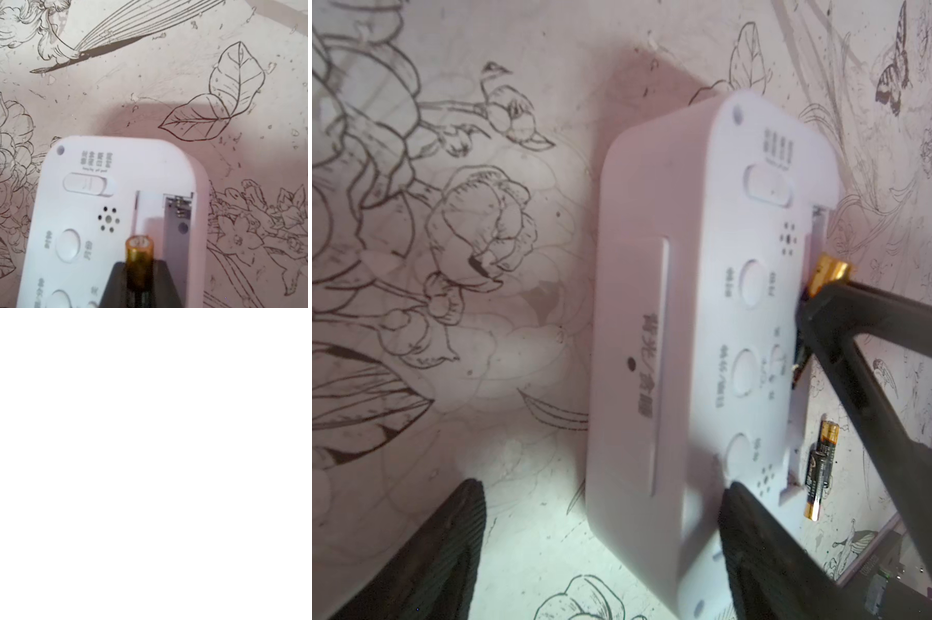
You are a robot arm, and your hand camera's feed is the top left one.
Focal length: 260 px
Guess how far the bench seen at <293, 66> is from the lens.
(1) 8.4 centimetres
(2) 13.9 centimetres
2
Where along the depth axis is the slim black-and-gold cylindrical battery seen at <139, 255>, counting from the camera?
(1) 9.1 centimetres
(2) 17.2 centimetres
1
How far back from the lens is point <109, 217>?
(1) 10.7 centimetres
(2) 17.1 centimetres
1
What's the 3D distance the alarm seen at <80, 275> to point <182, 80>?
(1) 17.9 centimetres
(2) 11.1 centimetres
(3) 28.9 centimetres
2
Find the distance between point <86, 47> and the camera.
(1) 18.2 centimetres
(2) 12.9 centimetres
1
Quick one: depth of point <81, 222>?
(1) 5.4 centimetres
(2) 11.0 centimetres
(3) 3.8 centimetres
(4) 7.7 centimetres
2
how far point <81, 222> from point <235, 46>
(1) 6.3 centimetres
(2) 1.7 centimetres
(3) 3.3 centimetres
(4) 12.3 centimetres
4
